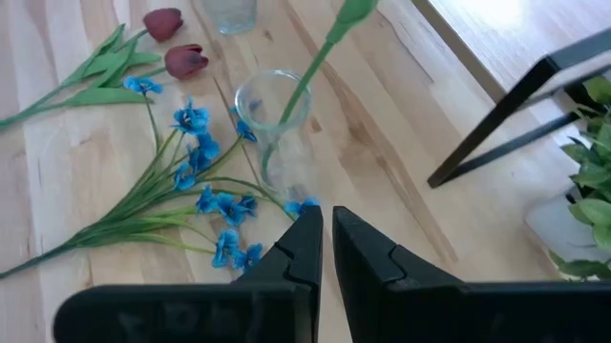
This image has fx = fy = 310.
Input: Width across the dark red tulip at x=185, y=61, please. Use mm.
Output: The dark red tulip at x=185, y=61: about 41 mm.
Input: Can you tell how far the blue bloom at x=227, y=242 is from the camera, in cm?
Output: About 27.1 cm from the camera.
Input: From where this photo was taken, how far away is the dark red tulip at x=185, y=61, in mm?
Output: Close to 346 mm.
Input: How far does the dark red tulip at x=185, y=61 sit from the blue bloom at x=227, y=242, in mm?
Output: The distance is about 210 mm.
